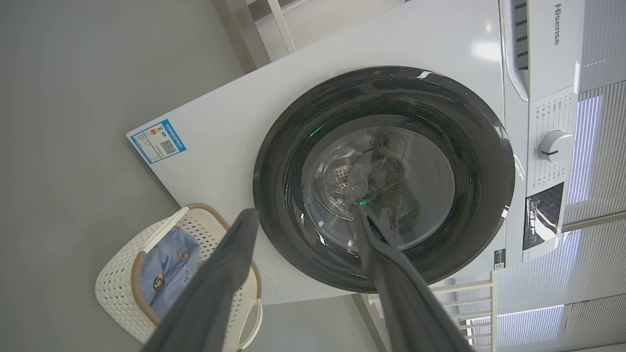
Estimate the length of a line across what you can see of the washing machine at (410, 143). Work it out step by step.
Physical span ≈ 77.9 cm
Endpoints: (160, 180), (575, 119)
Apparent span = √((575 − 160)² + (180 − 119)²) = 419 px
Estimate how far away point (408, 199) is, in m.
0.507
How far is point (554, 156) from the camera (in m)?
0.395
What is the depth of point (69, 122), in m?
0.399
